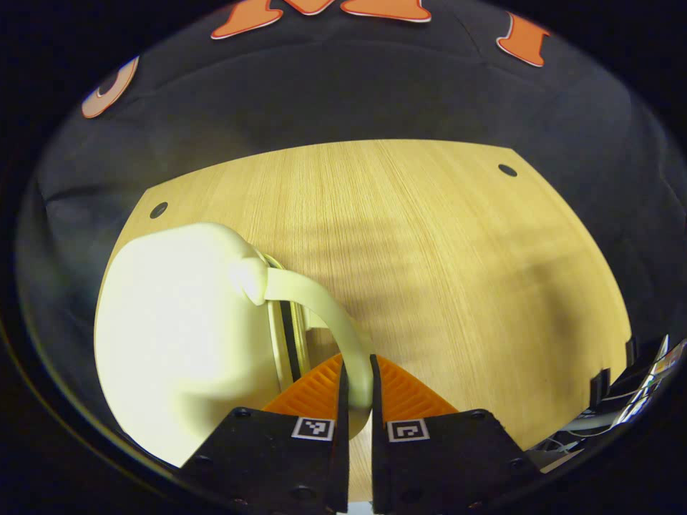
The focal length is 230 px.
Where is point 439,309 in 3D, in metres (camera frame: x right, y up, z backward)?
(0.141, -0.088, -0.311)

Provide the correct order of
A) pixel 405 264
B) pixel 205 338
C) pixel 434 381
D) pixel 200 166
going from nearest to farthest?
pixel 205 338 < pixel 434 381 < pixel 405 264 < pixel 200 166

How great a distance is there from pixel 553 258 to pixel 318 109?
2.087 ft

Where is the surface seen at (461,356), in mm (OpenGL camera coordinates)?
(165, -161, -266)

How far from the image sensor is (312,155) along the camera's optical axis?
53.1 centimetres

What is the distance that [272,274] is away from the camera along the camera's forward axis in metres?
0.146

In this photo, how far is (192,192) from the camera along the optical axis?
500 mm

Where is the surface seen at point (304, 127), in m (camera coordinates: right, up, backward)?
(-0.098, 0.347, -0.456)

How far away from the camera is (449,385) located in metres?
0.246

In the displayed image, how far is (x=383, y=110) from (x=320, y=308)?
1.691 ft

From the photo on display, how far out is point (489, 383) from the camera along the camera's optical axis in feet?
0.773

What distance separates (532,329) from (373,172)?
0.482m

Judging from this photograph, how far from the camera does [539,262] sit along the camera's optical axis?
33.2cm

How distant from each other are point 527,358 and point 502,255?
0.217 metres

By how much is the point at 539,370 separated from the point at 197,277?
46.9cm

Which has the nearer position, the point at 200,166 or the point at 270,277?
the point at 270,277

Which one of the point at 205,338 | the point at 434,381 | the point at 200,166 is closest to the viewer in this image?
the point at 205,338

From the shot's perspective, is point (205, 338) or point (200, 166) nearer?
point (205, 338)

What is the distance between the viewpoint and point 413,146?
21.23 inches

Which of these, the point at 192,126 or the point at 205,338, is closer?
the point at 205,338

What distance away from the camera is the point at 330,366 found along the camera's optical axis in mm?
125

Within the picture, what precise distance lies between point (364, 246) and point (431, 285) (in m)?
0.131

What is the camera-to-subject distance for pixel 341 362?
12.8cm
